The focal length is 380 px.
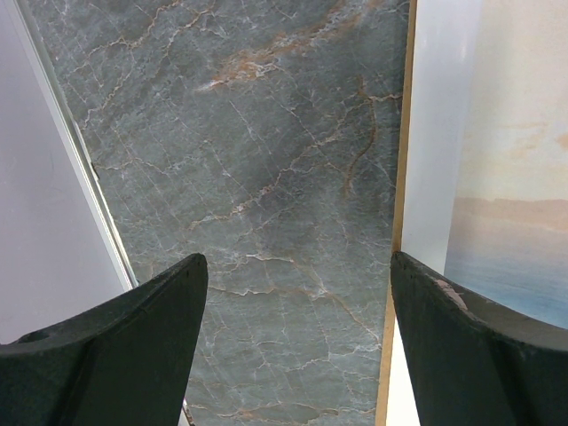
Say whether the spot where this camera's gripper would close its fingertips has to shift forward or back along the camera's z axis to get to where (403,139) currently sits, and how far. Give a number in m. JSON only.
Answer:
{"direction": "back", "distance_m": 0.019}

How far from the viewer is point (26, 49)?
219 millimetres

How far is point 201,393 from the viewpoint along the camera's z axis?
0.852ft

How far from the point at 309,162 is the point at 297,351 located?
105 mm

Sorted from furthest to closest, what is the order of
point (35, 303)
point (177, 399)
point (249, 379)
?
point (35, 303), point (249, 379), point (177, 399)

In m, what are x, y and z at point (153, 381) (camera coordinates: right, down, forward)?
(-0.032, 0.041, 0.095)

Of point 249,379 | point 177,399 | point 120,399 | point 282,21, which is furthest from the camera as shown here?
point 249,379

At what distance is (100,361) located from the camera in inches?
2.80

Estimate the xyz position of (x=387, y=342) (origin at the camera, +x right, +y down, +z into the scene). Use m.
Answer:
(0.047, 0.058, 0.169)

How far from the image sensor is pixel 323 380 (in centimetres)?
20.0

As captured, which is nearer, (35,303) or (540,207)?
(540,207)

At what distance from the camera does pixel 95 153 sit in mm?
204

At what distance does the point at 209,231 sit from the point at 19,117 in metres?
0.163

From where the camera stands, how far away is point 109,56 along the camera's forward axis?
17.3cm

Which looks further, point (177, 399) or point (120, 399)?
point (177, 399)

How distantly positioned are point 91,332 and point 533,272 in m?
0.134

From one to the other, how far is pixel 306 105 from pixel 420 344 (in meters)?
0.090

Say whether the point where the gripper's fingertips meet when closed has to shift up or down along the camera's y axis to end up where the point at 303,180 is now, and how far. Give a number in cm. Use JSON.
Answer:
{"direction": "up", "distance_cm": 3.2}

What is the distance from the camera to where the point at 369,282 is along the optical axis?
6.35 inches

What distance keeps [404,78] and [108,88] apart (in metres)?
0.134

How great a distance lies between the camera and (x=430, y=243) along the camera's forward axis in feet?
0.461

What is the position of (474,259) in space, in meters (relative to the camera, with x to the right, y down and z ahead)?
(0.069, 0.017, 0.135)

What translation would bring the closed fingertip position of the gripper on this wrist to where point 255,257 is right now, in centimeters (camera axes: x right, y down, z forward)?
(-1.9, 0.2, 3.6)

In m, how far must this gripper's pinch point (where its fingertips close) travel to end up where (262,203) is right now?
0.034

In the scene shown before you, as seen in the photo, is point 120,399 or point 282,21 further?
point 282,21

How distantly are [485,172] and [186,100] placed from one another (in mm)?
120

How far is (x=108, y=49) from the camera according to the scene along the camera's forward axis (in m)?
0.172
